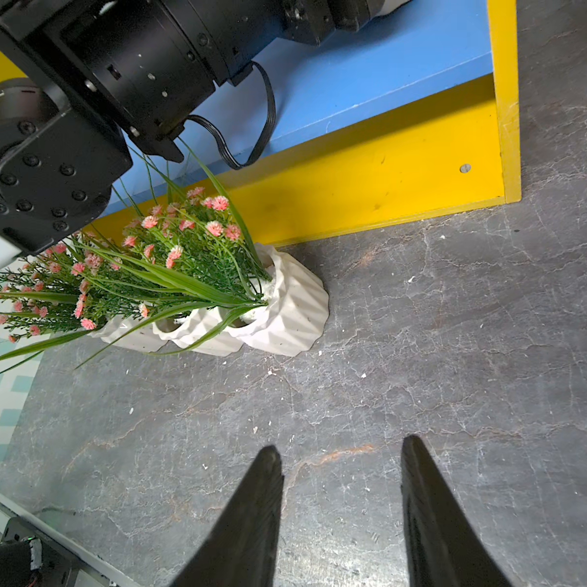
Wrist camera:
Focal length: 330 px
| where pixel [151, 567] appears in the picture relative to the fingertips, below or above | below |
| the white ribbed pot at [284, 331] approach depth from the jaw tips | 19cm |
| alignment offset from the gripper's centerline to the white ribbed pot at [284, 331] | left by 5cm / down by 8cm |
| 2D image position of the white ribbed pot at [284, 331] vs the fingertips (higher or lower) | higher |
